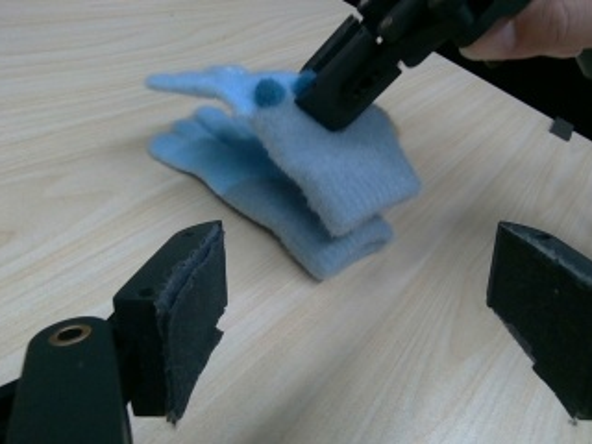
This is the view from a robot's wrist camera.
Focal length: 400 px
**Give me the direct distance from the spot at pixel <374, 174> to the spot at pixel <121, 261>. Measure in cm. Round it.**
11 centimetres

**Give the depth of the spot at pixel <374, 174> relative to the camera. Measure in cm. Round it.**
17 centimetres

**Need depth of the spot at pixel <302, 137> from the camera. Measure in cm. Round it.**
16 centimetres

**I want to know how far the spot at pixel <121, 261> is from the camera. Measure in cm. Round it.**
17 centimetres

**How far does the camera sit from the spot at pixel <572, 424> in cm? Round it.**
16 centimetres

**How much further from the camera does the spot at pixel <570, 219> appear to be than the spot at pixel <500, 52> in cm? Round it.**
14 centimetres

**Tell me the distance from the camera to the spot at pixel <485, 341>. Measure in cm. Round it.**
18 centimetres

